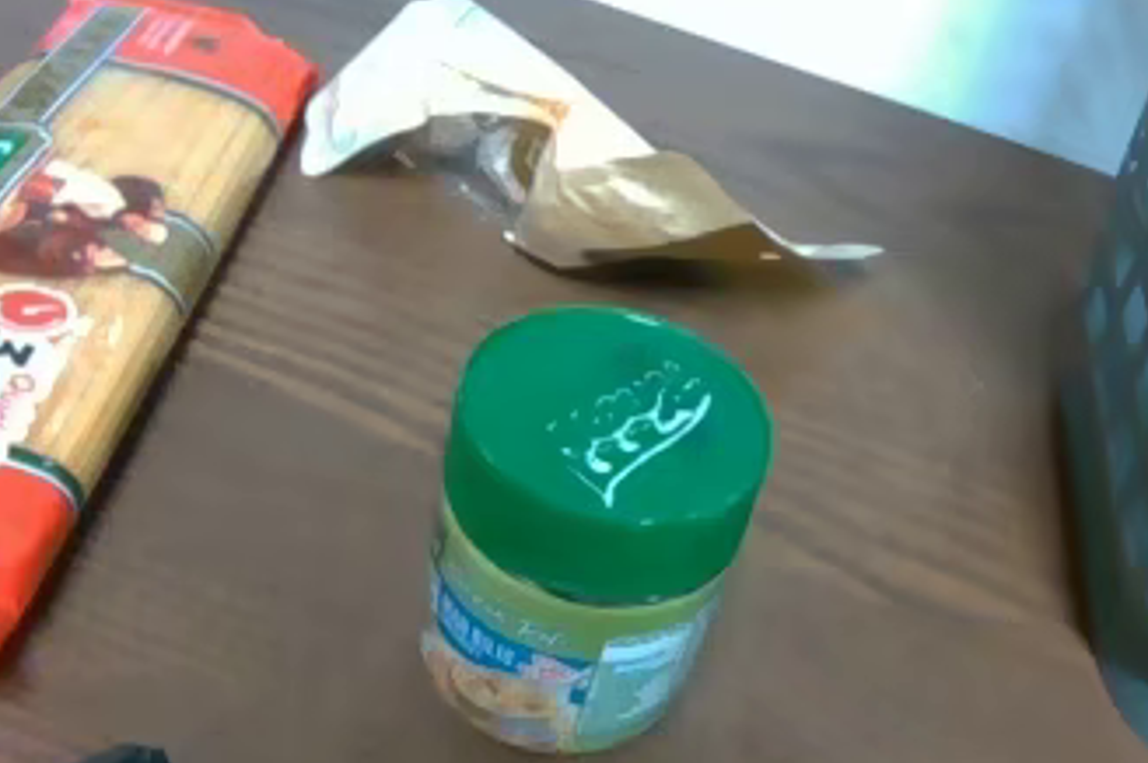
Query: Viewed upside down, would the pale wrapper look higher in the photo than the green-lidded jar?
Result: no
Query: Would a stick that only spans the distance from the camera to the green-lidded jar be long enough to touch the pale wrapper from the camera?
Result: no
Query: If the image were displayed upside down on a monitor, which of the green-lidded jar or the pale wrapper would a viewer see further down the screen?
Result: the pale wrapper
